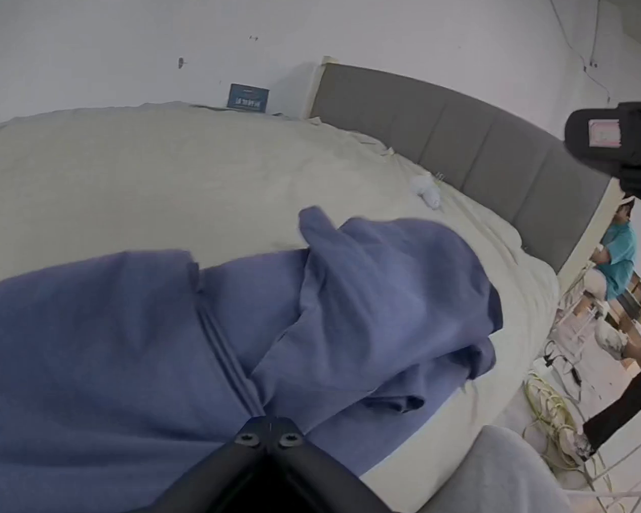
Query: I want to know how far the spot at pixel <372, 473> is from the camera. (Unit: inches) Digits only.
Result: 5.1
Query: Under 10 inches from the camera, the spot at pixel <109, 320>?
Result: yes
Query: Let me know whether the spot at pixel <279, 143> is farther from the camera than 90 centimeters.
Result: no
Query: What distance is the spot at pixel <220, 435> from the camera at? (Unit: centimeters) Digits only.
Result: 10.3
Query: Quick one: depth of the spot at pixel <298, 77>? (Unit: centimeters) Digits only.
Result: 116.7
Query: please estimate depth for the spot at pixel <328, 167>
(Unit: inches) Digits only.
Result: 21.1
